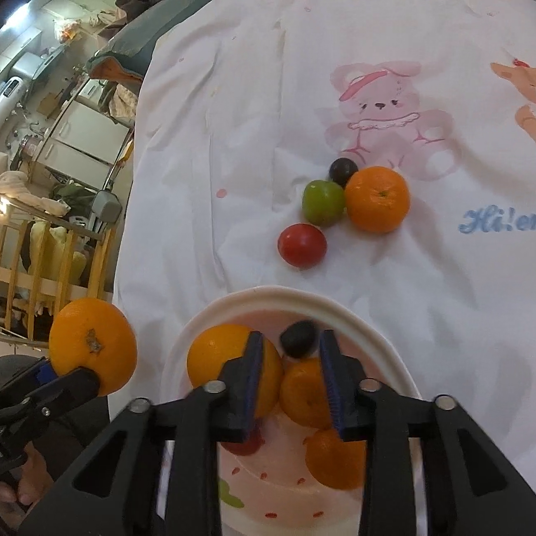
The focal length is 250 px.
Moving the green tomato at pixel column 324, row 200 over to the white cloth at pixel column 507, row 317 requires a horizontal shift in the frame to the right.
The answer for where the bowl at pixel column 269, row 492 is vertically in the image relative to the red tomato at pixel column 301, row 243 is down.
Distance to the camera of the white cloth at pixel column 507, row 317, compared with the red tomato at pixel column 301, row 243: closer.
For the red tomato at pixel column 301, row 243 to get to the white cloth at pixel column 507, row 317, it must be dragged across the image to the right.
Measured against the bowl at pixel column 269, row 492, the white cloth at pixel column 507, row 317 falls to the right in the image.
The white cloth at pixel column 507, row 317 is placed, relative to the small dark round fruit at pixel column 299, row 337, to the right in this shot.
